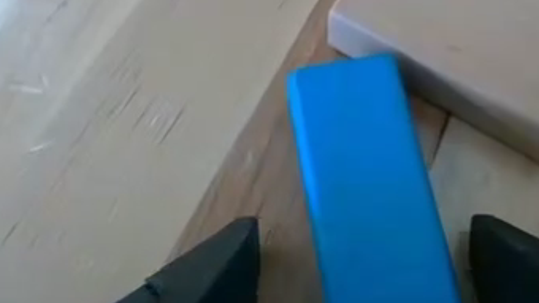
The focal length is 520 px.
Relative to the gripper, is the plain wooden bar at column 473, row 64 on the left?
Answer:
no
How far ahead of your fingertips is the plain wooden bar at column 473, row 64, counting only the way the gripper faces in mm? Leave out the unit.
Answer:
18
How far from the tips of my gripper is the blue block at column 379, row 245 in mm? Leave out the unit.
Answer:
13
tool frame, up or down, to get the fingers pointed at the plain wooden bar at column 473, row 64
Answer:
up
